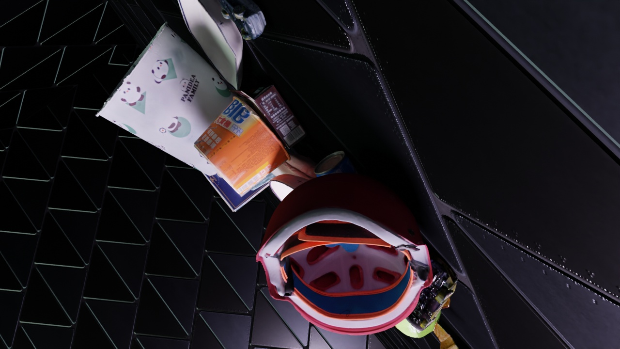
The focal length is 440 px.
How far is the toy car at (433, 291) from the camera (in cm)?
64.9
